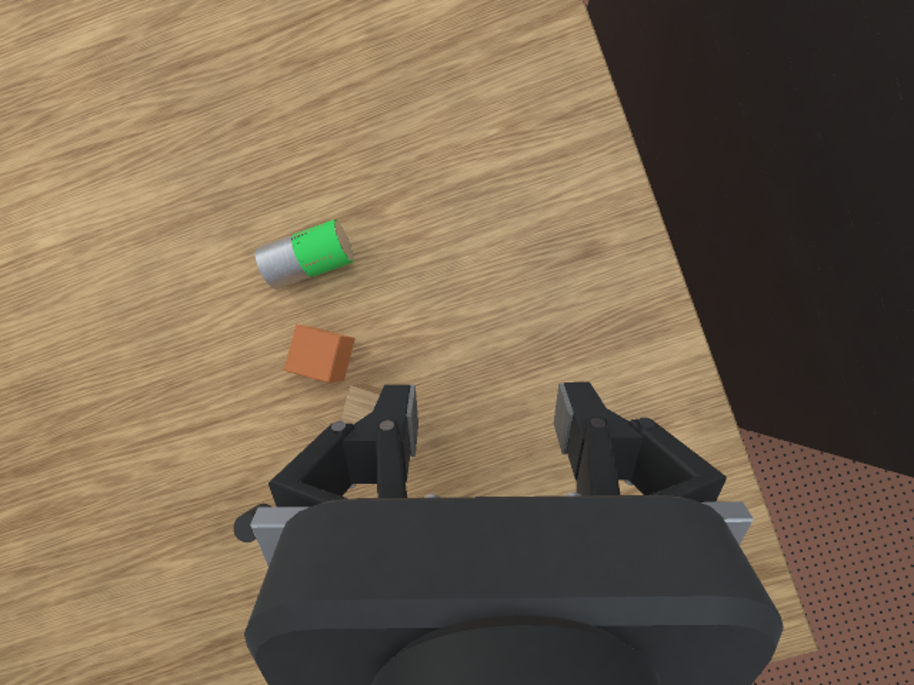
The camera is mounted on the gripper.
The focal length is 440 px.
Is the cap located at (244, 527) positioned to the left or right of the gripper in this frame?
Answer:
left
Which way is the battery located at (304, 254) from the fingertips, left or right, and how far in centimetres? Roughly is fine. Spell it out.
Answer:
twelve centimetres left
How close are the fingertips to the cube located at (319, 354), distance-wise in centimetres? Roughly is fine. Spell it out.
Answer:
eighteen centimetres
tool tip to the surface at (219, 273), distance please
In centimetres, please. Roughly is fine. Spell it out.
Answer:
twenty-eight centimetres
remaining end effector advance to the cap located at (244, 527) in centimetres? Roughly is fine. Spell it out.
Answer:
seven centimetres
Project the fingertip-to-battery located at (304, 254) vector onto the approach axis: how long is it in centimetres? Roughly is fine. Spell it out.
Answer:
seventeen centimetres
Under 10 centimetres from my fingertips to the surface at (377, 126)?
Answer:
no
